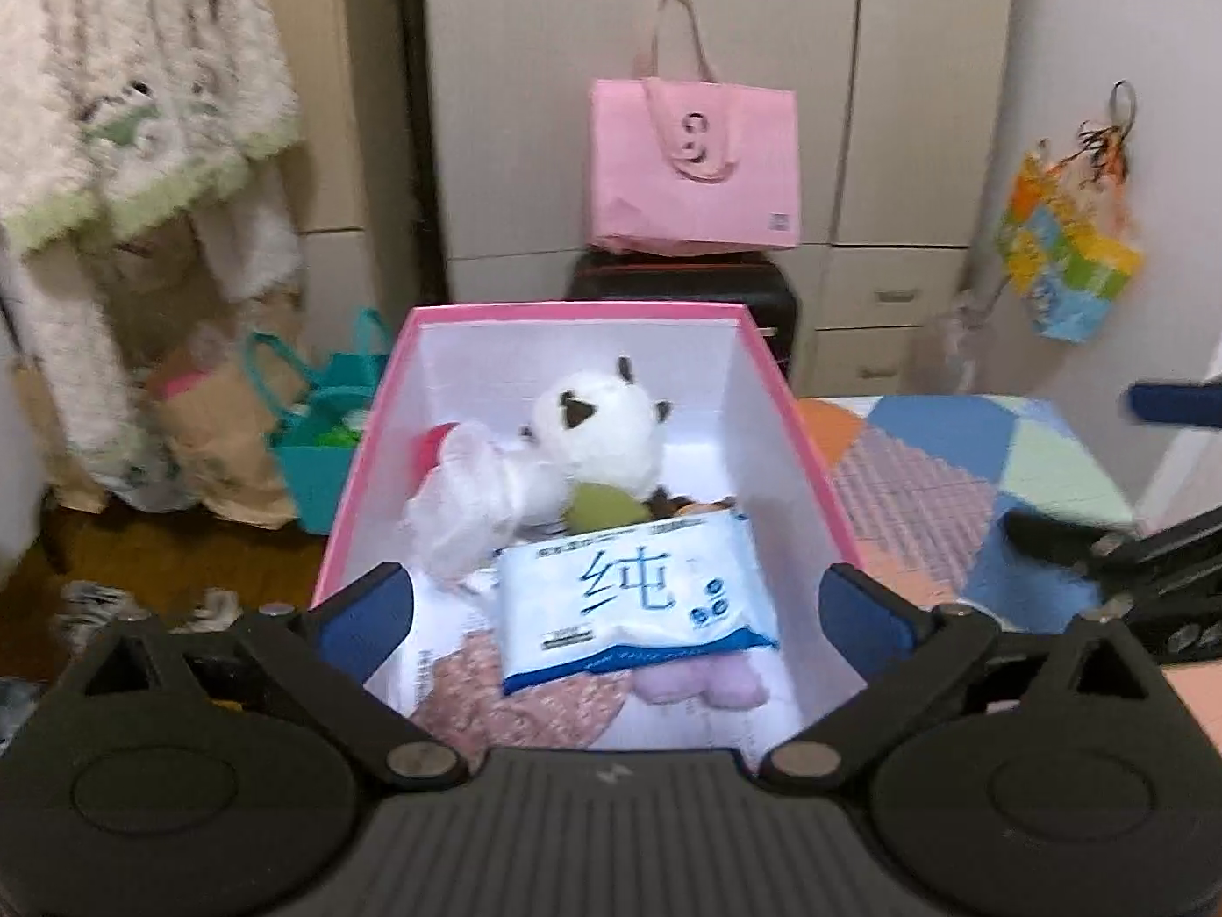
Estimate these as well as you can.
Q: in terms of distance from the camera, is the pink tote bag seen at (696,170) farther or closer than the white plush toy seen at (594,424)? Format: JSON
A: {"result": "farther"}
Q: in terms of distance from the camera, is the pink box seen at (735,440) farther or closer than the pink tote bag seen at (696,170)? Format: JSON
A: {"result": "closer"}
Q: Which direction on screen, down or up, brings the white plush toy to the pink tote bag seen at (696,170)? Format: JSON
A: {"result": "up"}
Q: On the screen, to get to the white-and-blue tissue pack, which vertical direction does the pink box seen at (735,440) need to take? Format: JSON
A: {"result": "down"}
